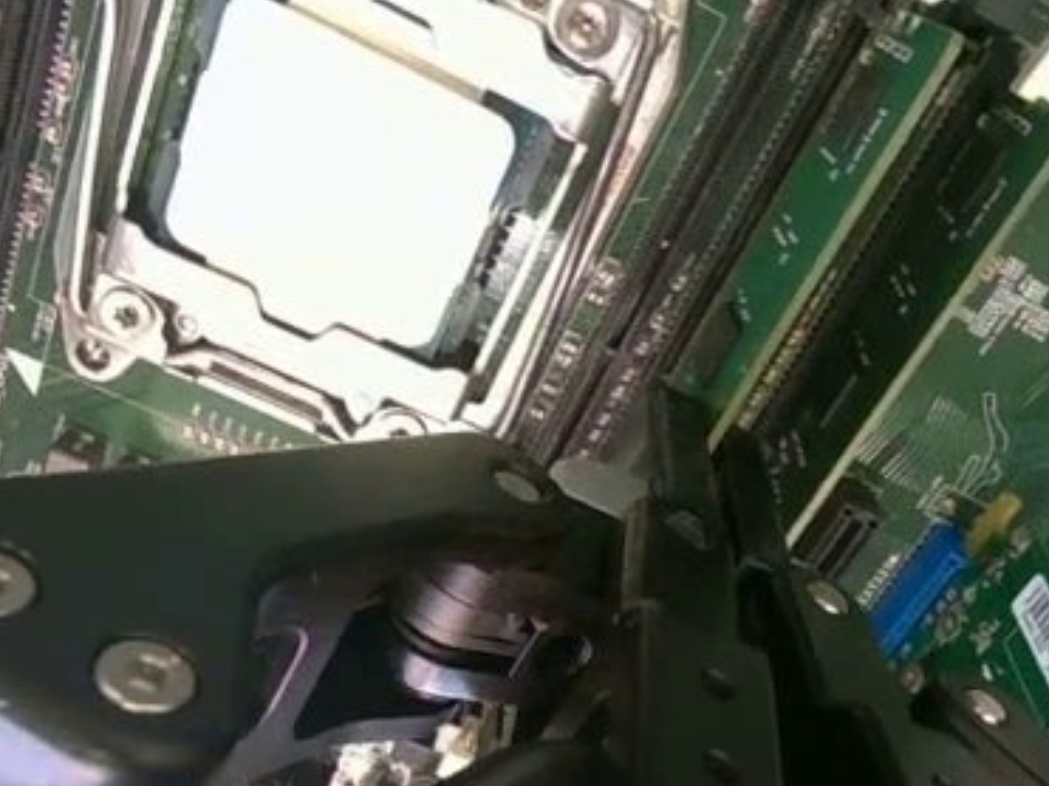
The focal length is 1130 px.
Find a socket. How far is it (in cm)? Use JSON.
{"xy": [343, 159], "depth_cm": 15.8}
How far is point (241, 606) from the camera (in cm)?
8.3
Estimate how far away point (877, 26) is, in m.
0.150
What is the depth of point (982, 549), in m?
0.182
